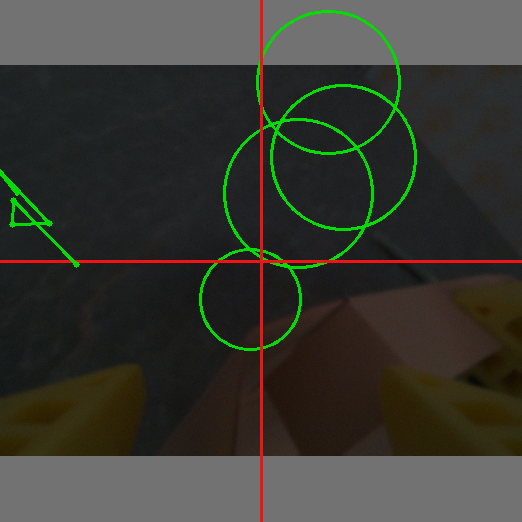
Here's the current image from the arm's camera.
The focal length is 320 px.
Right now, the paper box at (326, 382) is 32 millimetres from the gripper tips.
